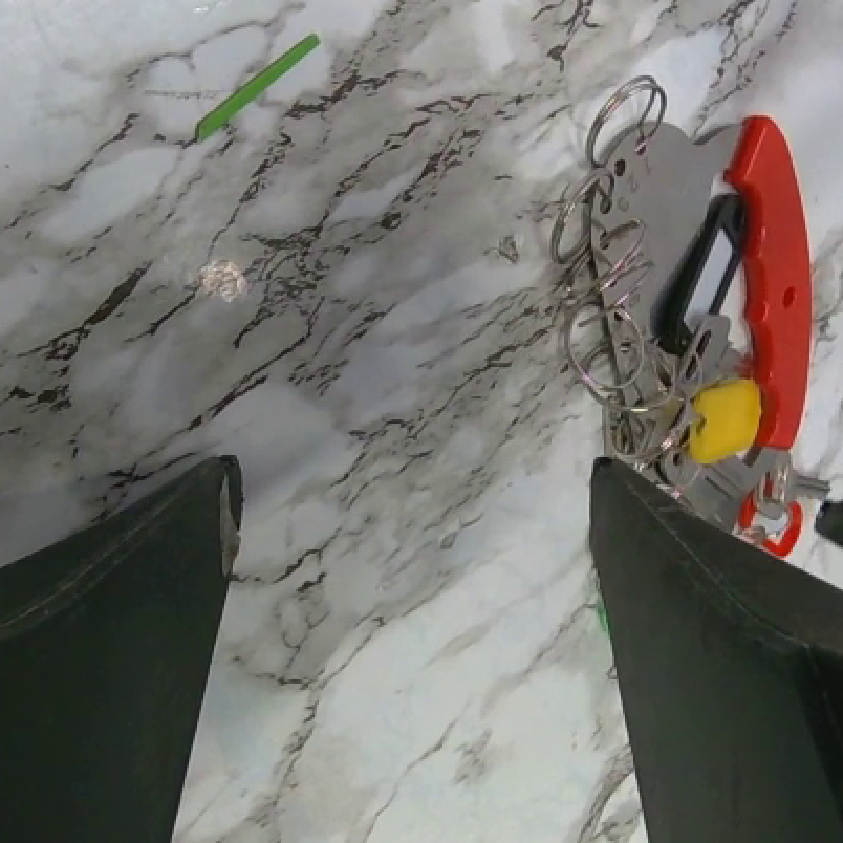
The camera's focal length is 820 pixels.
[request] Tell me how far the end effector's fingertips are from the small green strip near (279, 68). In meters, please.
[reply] I estimate 0.074 meters.
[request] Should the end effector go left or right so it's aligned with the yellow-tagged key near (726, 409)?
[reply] I'm going with right.
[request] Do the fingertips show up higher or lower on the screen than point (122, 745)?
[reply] The fingertips are higher in the 2D image.
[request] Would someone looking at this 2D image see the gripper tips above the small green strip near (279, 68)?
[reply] No.
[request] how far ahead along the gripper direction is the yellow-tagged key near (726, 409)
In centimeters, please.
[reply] About 6.8 centimeters along the axis.
